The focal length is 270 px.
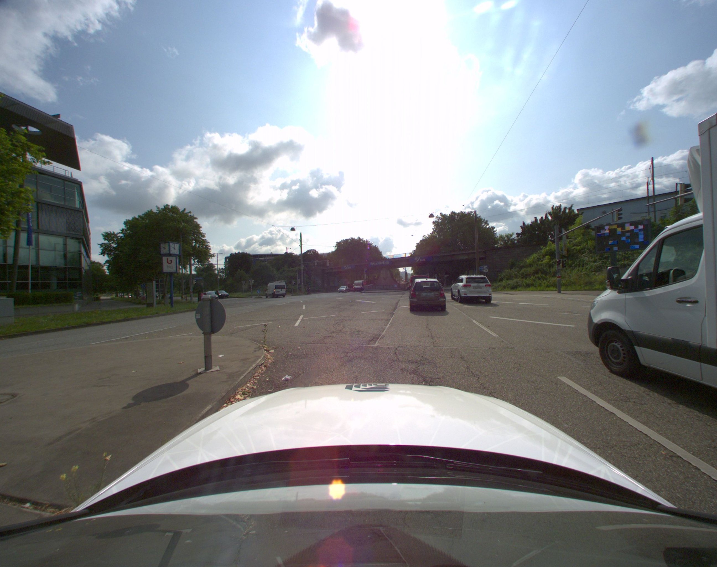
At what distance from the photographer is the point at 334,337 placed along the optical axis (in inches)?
320

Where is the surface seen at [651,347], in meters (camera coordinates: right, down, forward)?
(3.69, 0.83, 3.44)

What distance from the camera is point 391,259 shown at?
5877cm

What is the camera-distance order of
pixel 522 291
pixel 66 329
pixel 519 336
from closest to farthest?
pixel 519 336 → pixel 66 329 → pixel 522 291

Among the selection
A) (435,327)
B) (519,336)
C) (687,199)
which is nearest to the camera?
(687,199)

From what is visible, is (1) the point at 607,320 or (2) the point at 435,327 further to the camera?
(2) the point at 435,327

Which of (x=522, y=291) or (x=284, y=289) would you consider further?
(x=284, y=289)

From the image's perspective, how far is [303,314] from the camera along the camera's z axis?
13.8m

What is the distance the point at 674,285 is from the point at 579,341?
7.36 feet

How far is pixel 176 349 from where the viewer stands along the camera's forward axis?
6.44m

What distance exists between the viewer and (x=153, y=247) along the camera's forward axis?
42.7 meters

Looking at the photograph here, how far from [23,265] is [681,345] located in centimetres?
5138

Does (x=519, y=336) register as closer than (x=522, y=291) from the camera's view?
Yes

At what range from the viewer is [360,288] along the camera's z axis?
59.2m

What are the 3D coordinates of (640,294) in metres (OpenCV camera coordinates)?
(3.75, 0.17, 3.63)

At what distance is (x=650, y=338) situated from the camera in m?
3.47

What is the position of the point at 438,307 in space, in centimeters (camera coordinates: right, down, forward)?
(377, 126, 1348)

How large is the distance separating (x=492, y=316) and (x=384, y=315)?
4.69 m

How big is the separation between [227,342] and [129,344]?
2.92 metres

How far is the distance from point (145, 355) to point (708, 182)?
931 centimetres

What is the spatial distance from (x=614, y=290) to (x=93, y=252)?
234 ft

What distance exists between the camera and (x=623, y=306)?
390 centimetres

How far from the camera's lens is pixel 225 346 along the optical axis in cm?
666
